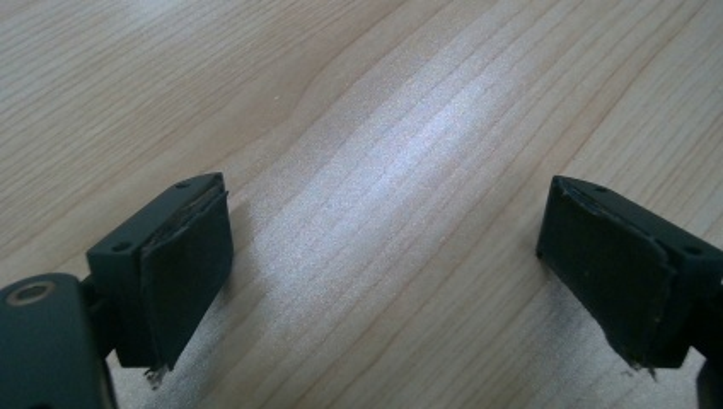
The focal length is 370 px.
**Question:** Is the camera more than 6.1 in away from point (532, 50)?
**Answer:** No

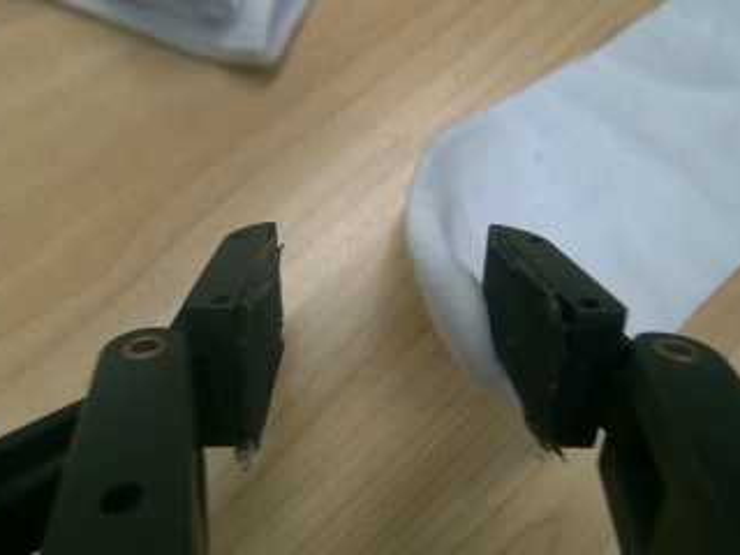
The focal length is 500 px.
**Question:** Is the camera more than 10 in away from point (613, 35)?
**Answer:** No

